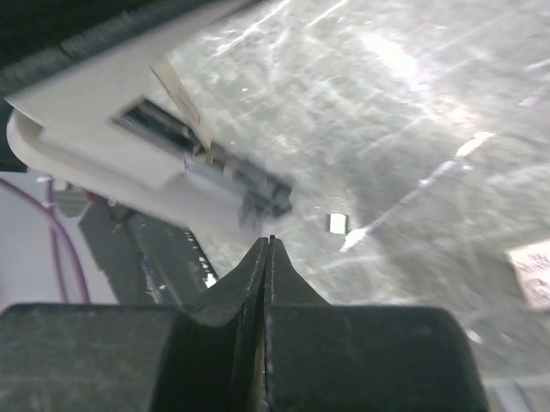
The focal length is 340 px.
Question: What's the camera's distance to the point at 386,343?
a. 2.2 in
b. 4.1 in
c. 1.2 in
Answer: c. 1.2 in

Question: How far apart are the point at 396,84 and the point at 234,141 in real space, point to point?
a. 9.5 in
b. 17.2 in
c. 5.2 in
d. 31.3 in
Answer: c. 5.2 in

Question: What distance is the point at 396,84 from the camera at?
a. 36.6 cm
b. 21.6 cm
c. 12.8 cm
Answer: b. 21.6 cm

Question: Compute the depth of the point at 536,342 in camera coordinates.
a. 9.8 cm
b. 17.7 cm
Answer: b. 17.7 cm

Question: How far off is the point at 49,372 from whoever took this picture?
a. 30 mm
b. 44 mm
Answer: a. 30 mm

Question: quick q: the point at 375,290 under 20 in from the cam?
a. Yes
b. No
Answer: a. Yes

